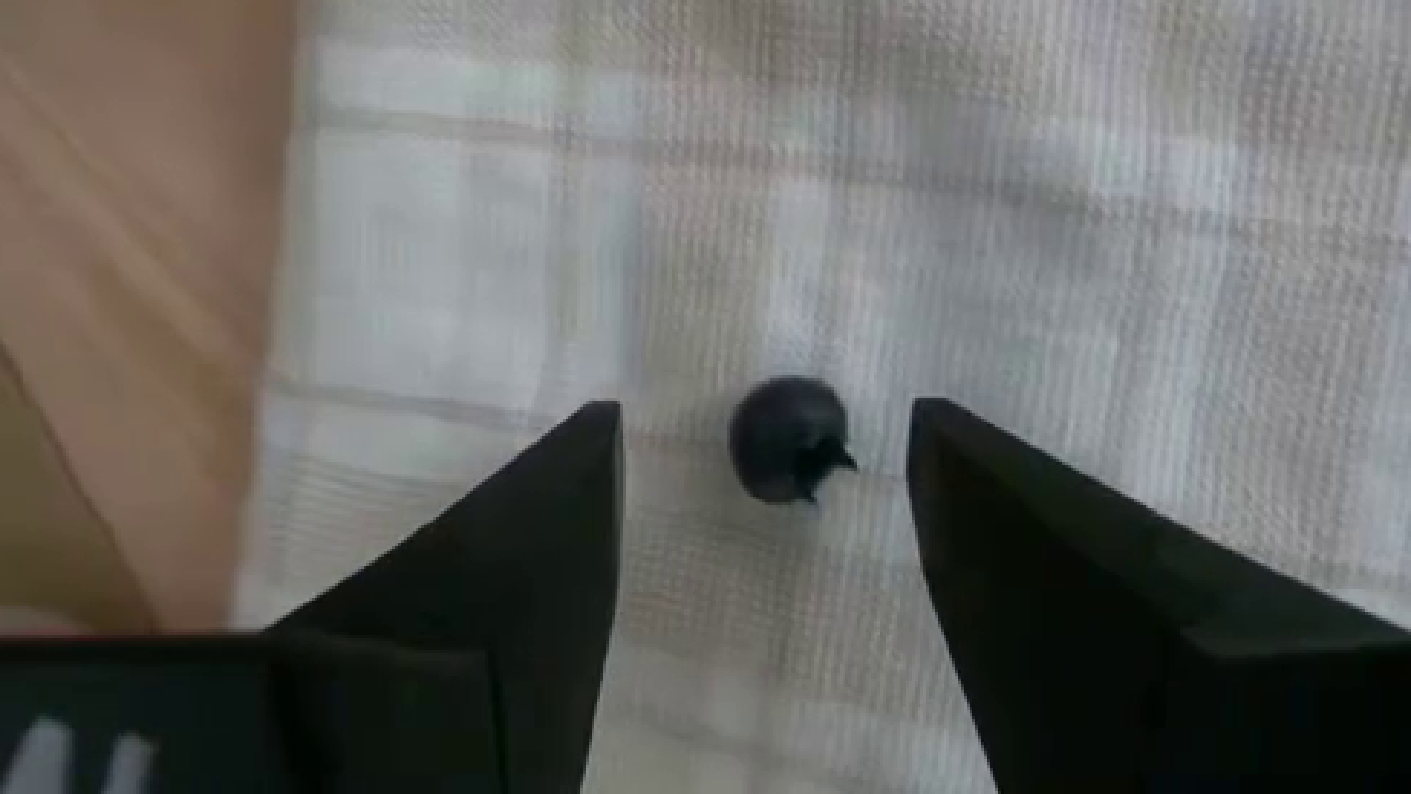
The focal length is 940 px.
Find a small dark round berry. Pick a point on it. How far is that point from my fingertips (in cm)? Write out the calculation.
Where the fingertips would meet: at (781, 439), depth ≈ 10.9 cm
Small dark round berry: at (792, 443), depth ≈ 11.3 cm
Forward = object depth − fingertip depth = 11.3 − 10.9 = 0.4 cm
Right of the fingertips ≈ 0.2 cm
Down from the fingertips ≈ 0.1 cm
Distance = √(forward² + right² + down²) = √(0.4² + 0.2² + 0.1²) = 0.5 cm
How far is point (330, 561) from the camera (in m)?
0.133
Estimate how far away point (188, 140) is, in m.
0.155
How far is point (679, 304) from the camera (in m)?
0.124
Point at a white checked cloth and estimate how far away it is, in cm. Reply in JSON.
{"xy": [1051, 76], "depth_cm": 11.3}
